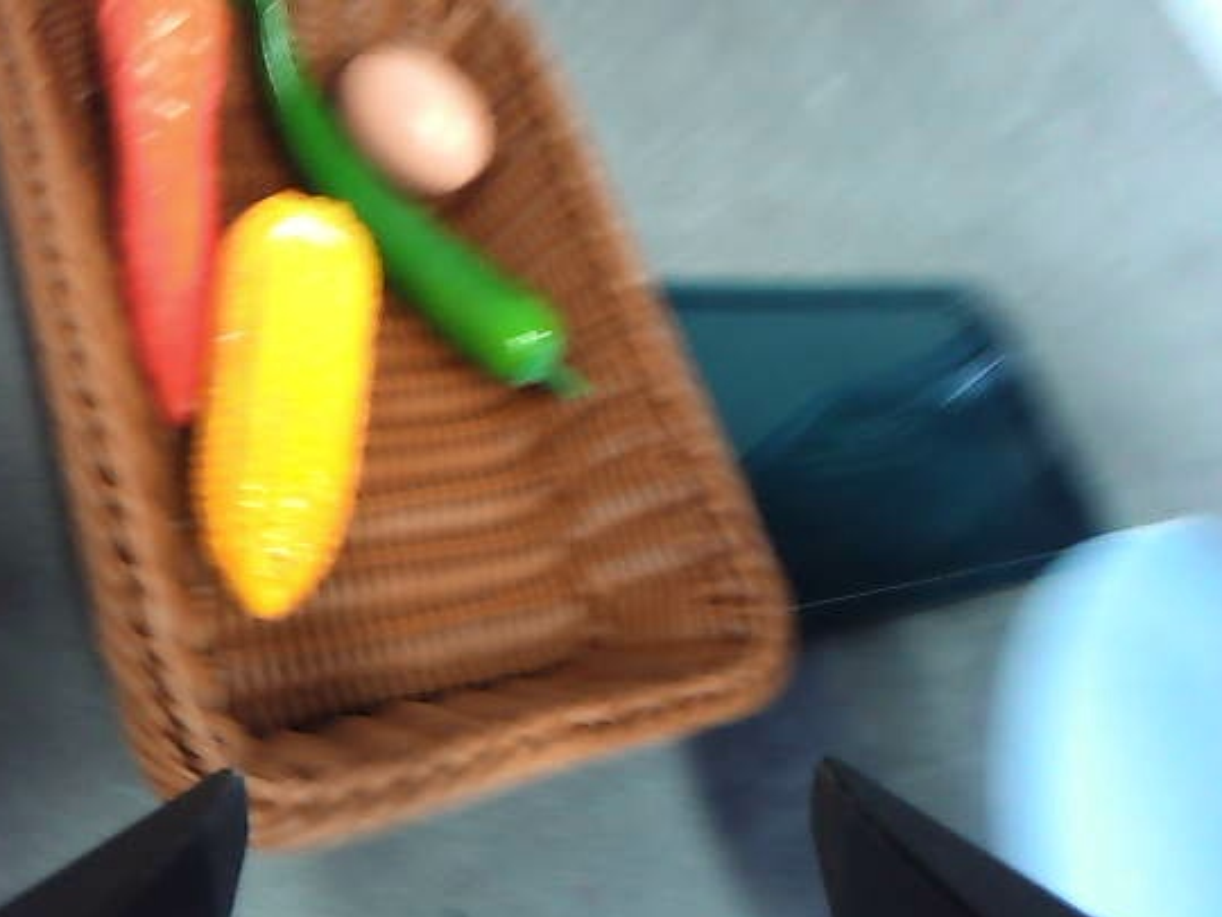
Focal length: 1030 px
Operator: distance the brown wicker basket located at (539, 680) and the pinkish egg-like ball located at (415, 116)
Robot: ~8.2in
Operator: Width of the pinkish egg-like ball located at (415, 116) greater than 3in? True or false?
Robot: false
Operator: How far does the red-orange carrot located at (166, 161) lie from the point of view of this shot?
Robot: ~12.3in
